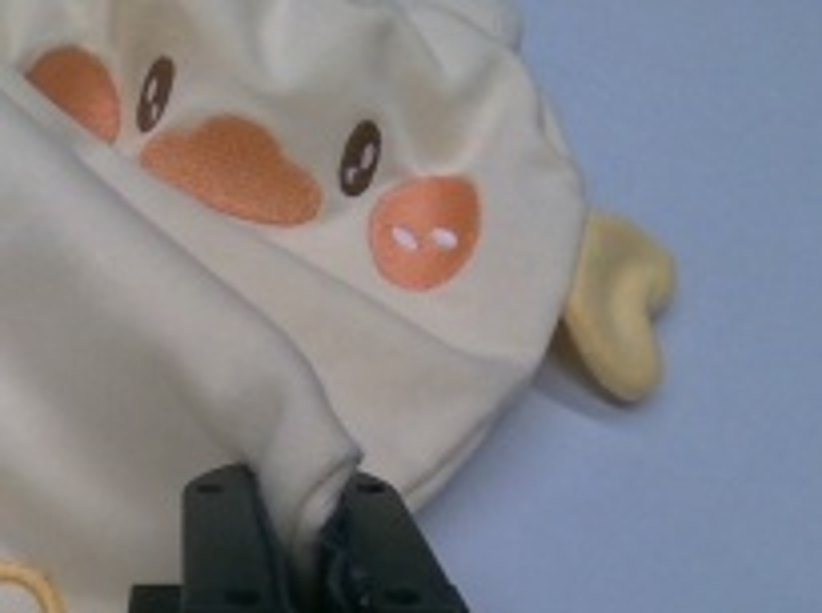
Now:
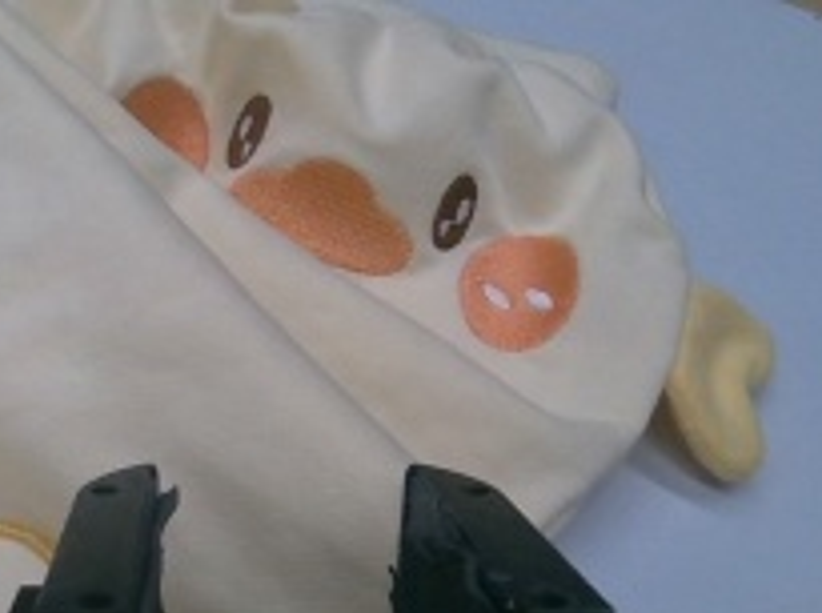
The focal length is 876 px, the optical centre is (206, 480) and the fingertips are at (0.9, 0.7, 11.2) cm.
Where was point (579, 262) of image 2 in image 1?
[480, 199]
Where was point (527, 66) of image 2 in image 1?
[422, 8]
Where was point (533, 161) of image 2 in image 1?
[433, 103]
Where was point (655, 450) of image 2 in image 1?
[558, 372]
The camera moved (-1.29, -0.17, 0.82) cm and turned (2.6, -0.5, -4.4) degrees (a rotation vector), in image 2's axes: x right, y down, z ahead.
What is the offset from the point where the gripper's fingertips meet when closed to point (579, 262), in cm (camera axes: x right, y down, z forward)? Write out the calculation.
Match in image 1: (480, 199)
Lens distortion: small
With the camera's turn undone = (480, 199) rotated by (-2.6, 0.5, 4.4) degrees = (504, 263)
Parallax in x = 504 − 579 = -75 px
Pixels from centre = 504 − 206 = 298 px
Depth = (focal length × move right − pixels from centre × move ahead) ÷ parallax = (876 × (-1.29) − 298 × 0.82) ÷ (-75) = (-1130.04 − 244.36) ÷ (-75) = -1374.4 ÷ (-75) = 18.3 cm
Right of the camera = (x − centre x) × depth ÷ focal length = (579 − 206) × 18.3 ÷ 876 = 7.8 cm
Down from the camera = (y − centre y) × depth ÷ focal length = (262 − 480) × 18.3 ÷ 876 = -4.6 cm
Offset = (right, down, depth) − fingertips = (7.8, -4.6, 18.3) − (0.9, 0.7, 11.2) = (6.9, -5.3, 7.1) cm
Would the fingertips close on that exact spot? no
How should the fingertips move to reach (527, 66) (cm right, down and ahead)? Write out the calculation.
Match in image 1: (422, 8)
Lens distortion: small
With the camera's turn undone = (422, 8) rotated by (-2.6, 0.5, 4.4) degrees = (459, 75)
Parallax in x = 459 − 527 = -68 px
Pixels from centre = 459 − 206 = 253 px
Depth = (focal length × move right − pixels from centre × move ahead) ÷ parallax = (876 × (-1.29) − 253 × 0.82) ÷ (-68) = (-1130.04 − 207.46) ÷ (-68) = -1337.5 ÷ (-68) = 19.7 cm
Right of the camera = (x − centre x) × depth ÷ focal length = (527 − 206) × 19.7 ÷ 876 = 7.2 cm
Down from the camera = (y − centre y) × depth ÷ focal length = (66 − 480) × 19.7 ÷ 876 = -9.3 cm
Offset = (right, down, depth) − fingertips = (7.2, -9.3, 19.7) − (0.9, 0.7, 11.2) = (6.3, -10.0, 8.5) cm
Would the fingertips close on that exact spot? no
